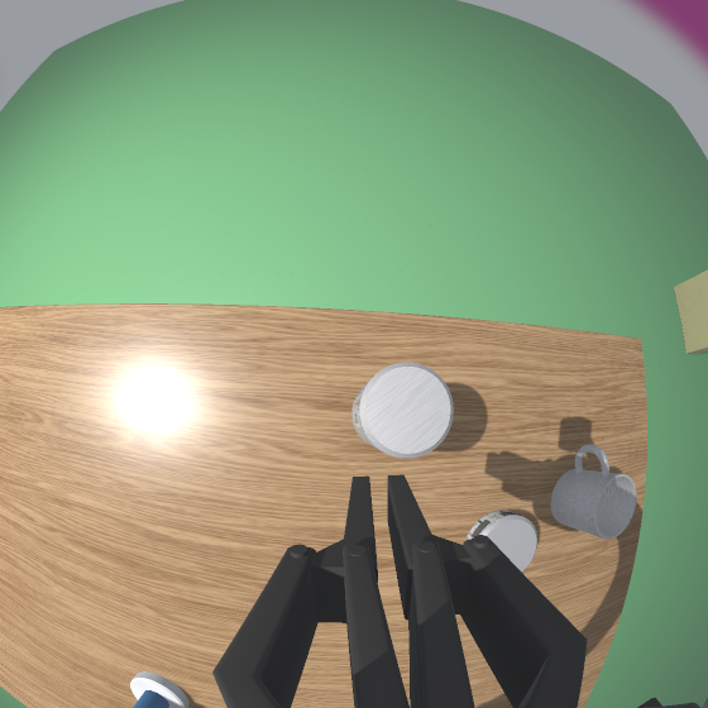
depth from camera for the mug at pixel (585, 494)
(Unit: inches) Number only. 11.1
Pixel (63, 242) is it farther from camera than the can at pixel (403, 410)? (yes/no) Yes
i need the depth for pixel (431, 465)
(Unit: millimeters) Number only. 341
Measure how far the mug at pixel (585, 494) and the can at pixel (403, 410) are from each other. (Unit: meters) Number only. 0.251
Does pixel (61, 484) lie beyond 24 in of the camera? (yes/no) No
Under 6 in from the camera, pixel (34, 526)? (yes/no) No
